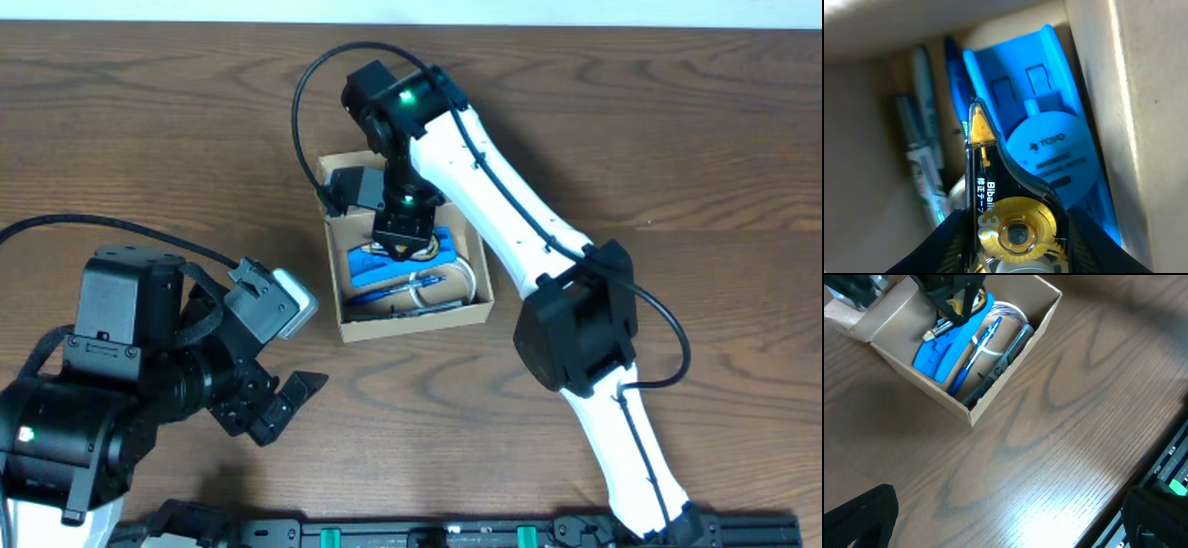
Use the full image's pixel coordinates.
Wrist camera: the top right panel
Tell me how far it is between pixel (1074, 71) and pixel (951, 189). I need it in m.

The distance is about 0.119 metres.

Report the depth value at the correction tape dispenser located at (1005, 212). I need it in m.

The camera is 0.082 metres from the correction tape dispenser located at (1005, 212).

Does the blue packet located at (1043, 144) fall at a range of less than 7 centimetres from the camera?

No.

